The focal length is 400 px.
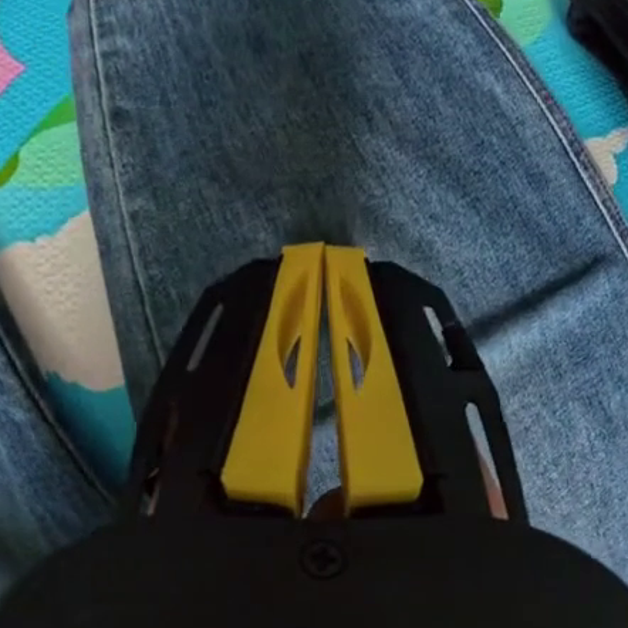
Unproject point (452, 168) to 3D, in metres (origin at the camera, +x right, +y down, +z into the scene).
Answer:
(0.072, -0.073, 0.188)

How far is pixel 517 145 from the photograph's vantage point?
0.632 feet

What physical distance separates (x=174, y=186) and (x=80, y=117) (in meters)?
0.074

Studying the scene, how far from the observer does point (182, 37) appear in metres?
0.181

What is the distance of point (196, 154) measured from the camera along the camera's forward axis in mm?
179

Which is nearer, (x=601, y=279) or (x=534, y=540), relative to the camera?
(x=534, y=540)

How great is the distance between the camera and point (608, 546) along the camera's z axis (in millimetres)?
200

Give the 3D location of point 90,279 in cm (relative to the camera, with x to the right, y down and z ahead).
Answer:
(-11.0, -1.4, 17.9)

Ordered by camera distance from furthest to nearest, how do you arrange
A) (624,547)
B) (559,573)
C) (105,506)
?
(624,547) > (105,506) > (559,573)

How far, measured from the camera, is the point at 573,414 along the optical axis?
0.643 feet

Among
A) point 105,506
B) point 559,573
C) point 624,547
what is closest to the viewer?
point 559,573

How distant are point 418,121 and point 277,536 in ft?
0.646

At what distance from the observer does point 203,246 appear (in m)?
0.178

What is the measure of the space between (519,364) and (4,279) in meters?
0.272

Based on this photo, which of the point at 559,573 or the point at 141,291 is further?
the point at 141,291

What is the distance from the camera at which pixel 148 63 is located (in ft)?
0.586

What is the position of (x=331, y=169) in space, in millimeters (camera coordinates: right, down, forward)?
(8, -69, 183)

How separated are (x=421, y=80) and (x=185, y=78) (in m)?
0.129

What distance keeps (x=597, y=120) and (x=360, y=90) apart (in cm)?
17.2

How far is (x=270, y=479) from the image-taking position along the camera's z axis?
0.066m

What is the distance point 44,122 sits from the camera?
18.1cm

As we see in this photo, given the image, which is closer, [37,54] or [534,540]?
[534,540]

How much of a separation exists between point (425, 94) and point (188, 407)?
0.196 metres
